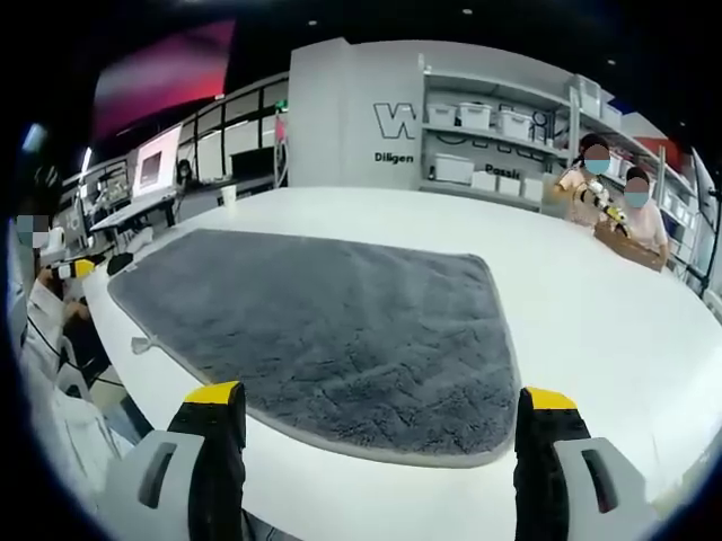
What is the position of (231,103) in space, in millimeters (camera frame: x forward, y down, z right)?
(2951, -3354, -2681)

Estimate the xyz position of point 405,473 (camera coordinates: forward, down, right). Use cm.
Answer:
(11.0, 11.8, 1.9)

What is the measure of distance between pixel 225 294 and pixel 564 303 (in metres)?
0.478

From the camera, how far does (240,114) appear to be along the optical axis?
3071mm

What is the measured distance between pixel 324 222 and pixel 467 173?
206.1 centimetres

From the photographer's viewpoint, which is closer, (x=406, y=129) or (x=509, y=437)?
(x=509, y=437)

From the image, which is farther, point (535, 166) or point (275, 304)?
point (535, 166)

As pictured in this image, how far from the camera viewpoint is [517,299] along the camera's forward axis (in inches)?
11.05

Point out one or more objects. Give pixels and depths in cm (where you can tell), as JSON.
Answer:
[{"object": "grey towel", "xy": [327, 327], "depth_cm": 22.7}, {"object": "white table", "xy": [587, 327]}]

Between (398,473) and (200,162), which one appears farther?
(200,162)

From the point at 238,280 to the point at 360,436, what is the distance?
0.896 ft

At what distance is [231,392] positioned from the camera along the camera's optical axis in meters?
0.085

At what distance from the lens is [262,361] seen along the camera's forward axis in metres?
0.183

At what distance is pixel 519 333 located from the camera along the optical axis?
0.223 m

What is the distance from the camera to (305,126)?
2.476m

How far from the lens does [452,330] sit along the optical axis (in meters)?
0.224

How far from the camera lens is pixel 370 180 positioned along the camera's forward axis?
2.749 metres

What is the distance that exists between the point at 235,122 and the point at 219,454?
16.497 ft
